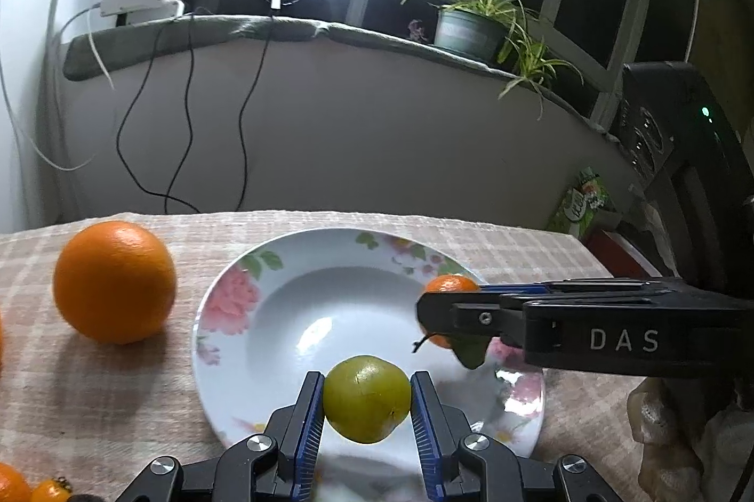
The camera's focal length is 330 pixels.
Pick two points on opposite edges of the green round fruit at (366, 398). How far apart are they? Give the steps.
True span ≈ 3.2 cm
Edges: (364, 444), (369, 355)
Span in the image = √((369 − 364)² + (444 − 355)²) = 89 px
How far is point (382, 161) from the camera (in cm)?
57.0
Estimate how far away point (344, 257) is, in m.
0.210
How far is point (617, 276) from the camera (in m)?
0.677
